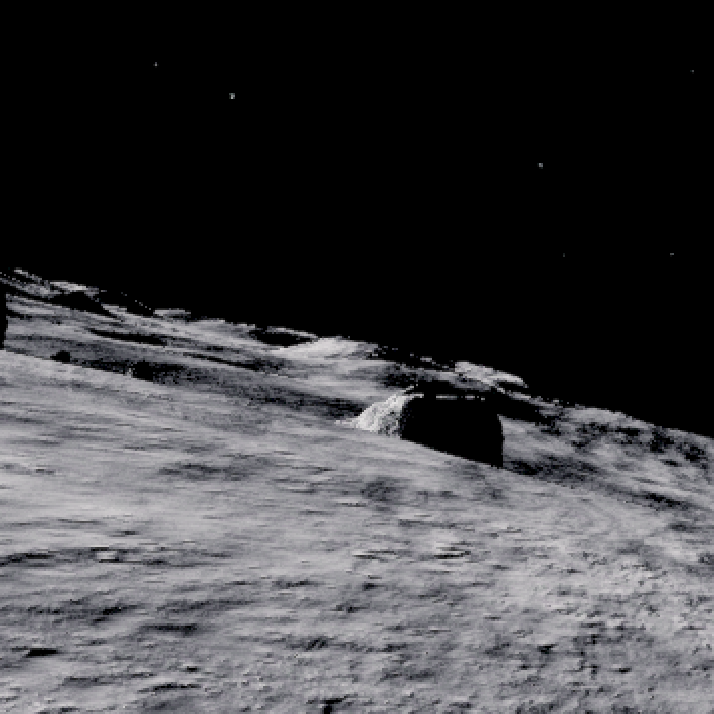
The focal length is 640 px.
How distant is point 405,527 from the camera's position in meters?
22.5

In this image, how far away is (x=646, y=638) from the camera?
49.0ft

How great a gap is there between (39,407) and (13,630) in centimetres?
2371

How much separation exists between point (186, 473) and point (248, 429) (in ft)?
48.6

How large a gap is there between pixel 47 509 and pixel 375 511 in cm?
1127

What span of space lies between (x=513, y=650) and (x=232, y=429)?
27.3 meters

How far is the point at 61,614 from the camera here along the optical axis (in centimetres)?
1103

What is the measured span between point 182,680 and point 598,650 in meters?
9.00

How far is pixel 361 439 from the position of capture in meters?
45.8

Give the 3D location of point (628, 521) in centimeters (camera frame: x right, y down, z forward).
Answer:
(1501, 924, 3320)

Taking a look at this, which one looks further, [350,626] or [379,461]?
[379,461]

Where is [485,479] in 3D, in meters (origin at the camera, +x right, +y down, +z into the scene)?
(8.16, 7.79, 38.79)

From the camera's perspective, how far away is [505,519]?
27674mm

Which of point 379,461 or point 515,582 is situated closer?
point 515,582

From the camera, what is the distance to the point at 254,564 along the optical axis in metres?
15.4

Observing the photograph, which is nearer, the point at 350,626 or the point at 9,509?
the point at 350,626

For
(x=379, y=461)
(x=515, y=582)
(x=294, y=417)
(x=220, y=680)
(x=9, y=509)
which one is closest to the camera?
(x=220, y=680)

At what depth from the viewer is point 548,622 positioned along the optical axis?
48.7ft

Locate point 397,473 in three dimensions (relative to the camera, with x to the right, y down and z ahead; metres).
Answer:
(2.39, 6.45, 34.44)

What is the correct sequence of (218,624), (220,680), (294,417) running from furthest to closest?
1. (294,417)
2. (218,624)
3. (220,680)

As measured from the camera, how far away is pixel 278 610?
41.8ft

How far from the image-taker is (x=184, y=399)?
1843 inches

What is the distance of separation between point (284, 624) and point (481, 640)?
4079mm
